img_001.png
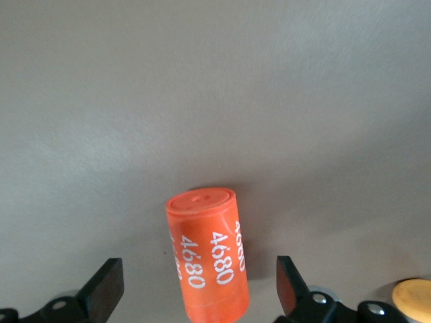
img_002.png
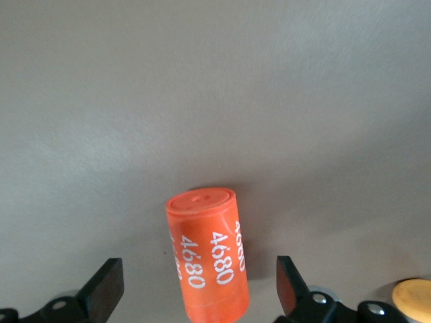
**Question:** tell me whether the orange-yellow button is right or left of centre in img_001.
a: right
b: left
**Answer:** a

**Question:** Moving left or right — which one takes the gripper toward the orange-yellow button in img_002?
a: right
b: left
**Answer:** a

